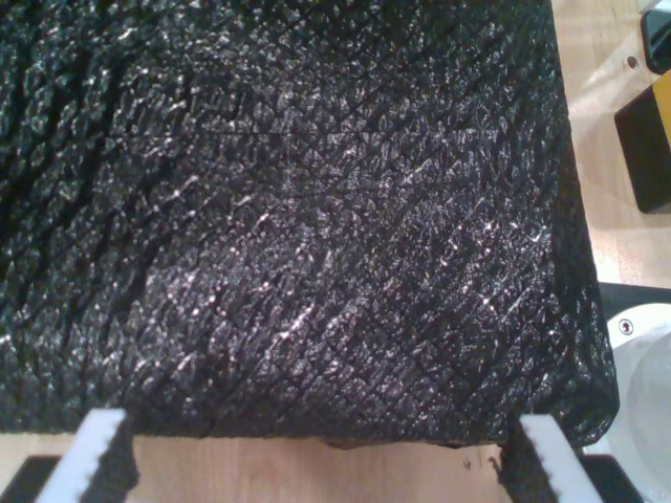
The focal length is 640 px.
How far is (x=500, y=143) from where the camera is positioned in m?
0.26

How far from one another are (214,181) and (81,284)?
2.17 inches

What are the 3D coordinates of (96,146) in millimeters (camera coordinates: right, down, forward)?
(-81, -37, 216)

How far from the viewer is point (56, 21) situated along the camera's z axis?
234 millimetres

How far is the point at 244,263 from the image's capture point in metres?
0.21

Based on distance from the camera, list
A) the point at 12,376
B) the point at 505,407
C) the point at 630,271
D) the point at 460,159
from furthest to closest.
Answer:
the point at 630,271, the point at 460,159, the point at 505,407, the point at 12,376

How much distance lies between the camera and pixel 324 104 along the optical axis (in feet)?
0.81

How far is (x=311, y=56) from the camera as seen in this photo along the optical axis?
255 mm

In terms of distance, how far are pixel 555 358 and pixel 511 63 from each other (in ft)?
0.43

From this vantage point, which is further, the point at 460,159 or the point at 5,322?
the point at 460,159

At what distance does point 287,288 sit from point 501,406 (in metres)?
0.09

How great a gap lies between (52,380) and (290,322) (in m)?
0.07

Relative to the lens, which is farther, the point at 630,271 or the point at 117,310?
the point at 630,271

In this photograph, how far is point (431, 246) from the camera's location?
0.23 meters

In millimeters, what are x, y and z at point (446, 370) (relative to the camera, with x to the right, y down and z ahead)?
(38, 40, 222)

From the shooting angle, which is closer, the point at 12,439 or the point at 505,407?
the point at 505,407

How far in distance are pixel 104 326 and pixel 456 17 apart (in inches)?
7.82

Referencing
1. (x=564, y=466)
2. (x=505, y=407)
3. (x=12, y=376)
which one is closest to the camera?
(x=564, y=466)

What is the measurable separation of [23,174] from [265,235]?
79 mm

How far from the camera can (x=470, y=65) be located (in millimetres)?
276

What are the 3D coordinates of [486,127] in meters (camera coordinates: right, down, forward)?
(0.062, -0.053, 0.264)

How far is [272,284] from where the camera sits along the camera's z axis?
21.4 cm

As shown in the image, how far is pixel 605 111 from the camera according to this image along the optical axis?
0.39m
